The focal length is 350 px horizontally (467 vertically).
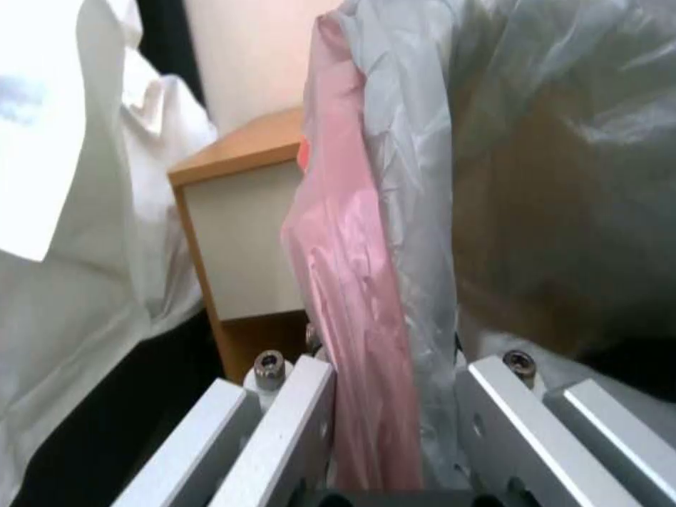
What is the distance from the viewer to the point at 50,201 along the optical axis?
0.180m

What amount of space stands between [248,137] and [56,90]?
12.01 inches

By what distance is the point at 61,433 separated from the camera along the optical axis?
317mm

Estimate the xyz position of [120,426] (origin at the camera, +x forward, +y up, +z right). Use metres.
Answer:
(0.405, -0.153, -0.255)

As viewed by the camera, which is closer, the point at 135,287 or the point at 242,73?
the point at 135,287

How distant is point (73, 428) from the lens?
1.091ft

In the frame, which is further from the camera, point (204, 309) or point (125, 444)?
point (204, 309)

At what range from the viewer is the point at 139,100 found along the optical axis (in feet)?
1.554

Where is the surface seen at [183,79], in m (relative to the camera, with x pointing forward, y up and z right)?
(0.657, 0.248, -0.293)

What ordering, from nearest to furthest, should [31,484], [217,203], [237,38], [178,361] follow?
[31,484], [217,203], [178,361], [237,38]

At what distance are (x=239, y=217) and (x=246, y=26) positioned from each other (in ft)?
1.257

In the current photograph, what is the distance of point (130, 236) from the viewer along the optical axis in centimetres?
29.0

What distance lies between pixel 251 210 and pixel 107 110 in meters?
0.191

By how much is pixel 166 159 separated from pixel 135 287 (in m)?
0.254

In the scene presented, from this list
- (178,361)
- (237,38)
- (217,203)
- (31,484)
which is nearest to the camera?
(31,484)

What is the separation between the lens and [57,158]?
0.181 m

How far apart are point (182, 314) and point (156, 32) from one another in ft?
1.276

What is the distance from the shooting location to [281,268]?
428mm

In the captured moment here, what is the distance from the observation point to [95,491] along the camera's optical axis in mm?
360

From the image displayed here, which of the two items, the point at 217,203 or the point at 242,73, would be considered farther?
the point at 242,73

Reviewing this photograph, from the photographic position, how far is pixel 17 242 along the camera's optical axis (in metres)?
0.172

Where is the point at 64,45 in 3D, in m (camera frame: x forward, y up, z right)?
(0.179, 0.081, -0.142)

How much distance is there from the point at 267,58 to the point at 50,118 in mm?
536
